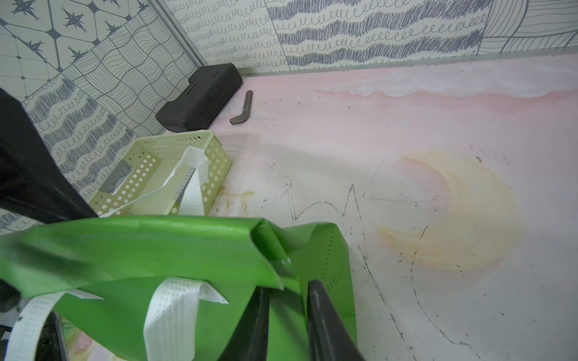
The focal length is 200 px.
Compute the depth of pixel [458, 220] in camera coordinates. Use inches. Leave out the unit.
9
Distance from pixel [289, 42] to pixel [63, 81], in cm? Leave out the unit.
59
